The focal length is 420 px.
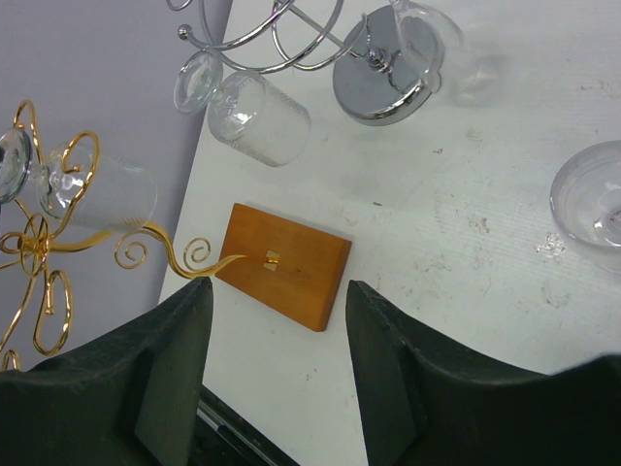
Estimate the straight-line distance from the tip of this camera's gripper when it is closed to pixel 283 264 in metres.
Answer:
0.423

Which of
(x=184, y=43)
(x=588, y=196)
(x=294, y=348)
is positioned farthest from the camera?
(x=184, y=43)

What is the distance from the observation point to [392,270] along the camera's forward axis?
1.616 ft

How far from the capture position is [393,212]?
0.502 m

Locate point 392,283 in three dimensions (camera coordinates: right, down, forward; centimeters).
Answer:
(9.3, 5.8, 49.0)

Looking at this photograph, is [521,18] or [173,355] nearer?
[173,355]

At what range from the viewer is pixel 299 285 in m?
0.550

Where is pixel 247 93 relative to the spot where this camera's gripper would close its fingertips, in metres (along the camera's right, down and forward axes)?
(-0.040, -0.133, 0.195)

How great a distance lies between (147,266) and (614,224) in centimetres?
71.7

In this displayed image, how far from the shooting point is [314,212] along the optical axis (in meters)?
0.573

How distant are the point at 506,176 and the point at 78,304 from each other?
0.666 m

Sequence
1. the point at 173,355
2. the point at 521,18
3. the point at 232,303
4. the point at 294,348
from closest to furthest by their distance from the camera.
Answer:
the point at 173,355 < the point at 521,18 < the point at 294,348 < the point at 232,303

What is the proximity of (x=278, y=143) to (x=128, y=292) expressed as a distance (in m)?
0.518

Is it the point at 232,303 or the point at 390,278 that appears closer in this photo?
the point at 390,278

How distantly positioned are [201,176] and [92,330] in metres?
0.333

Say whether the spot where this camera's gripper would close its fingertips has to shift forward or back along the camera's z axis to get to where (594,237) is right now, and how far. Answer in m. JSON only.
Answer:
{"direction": "forward", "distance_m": 0.081}

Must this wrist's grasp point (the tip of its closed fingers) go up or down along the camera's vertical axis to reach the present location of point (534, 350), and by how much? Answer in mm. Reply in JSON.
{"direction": "down", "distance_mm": 90}

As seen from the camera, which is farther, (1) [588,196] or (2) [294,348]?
(2) [294,348]

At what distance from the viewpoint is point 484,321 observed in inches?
16.75

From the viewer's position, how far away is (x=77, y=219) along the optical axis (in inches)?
11.72

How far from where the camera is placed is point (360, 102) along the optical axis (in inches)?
20.77

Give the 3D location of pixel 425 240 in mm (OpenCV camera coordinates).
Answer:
(126, 8, 473)

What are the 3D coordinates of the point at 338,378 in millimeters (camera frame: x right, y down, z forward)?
(33, 178, 520)

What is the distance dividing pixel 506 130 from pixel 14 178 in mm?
442

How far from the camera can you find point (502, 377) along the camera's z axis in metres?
0.064

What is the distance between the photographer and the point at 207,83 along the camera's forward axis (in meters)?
0.322

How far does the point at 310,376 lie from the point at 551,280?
0.301 meters
